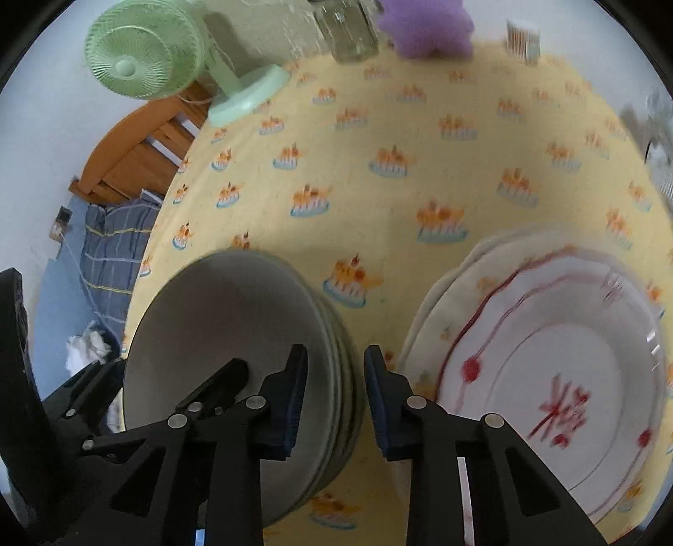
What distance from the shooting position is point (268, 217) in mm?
237

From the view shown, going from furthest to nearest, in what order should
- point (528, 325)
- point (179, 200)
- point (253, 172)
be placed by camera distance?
point (179, 200) → point (253, 172) → point (528, 325)

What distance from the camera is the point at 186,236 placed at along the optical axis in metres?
0.278

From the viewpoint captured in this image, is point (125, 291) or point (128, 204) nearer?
point (125, 291)

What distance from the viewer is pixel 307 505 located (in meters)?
0.148

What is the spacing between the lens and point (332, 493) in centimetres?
14.7

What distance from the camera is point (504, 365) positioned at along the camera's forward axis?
0.116 meters

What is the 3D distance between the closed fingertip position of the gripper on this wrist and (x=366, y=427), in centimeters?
6.5

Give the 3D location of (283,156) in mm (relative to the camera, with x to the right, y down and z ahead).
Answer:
(-57, -147, 259)

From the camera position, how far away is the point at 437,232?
0.178 metres

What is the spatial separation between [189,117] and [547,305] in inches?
28.36

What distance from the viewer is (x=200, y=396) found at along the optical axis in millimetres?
102

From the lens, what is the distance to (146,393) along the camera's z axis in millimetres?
111

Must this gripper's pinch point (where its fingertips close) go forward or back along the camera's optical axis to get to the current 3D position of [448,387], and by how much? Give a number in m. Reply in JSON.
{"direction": "back", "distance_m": 0.023}

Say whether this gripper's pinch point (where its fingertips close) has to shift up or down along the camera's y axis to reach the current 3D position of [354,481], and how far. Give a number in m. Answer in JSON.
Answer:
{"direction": "down", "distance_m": 0.101}

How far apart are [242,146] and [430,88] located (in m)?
0.253

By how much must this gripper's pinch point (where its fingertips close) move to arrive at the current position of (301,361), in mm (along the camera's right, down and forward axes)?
(-15, -6, -26)

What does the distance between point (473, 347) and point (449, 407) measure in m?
0.030

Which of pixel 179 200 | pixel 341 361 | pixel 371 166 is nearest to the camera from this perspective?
pixel 341 361

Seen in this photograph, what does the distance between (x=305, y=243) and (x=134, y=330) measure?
0.272 m

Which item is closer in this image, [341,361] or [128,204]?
[341,361]

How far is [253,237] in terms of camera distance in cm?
23.6

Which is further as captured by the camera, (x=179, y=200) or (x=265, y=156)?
(x=179, y=200)

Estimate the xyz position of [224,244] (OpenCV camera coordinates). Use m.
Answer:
(-0.113, -0.045, 0.248)

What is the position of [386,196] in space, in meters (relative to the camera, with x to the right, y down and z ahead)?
(0.043, -0.075, 0.201)

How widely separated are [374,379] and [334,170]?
0.199 meters

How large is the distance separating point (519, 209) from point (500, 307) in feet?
0.360
